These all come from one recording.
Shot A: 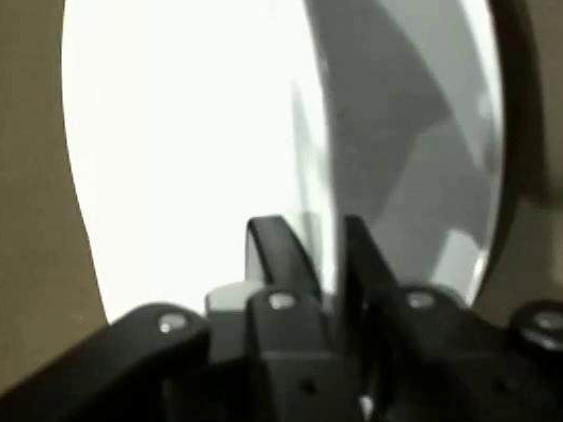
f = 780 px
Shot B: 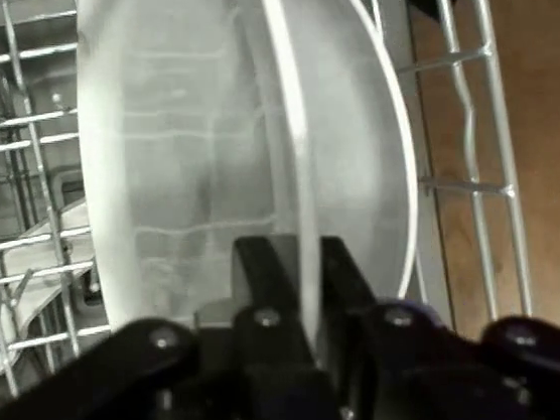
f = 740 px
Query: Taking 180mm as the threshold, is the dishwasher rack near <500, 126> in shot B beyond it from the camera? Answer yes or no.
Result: yes
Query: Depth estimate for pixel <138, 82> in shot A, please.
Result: ~248mm
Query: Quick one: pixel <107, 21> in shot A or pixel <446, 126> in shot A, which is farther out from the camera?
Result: pixel <107, 21> in shot A
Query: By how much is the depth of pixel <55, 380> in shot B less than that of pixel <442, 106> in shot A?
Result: 79mm
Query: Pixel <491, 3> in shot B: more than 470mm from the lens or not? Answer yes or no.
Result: yes
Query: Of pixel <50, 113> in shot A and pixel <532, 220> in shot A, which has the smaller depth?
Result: pixel <532, 220> in shot A
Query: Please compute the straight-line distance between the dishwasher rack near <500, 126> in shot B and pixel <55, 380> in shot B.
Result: ~260mm
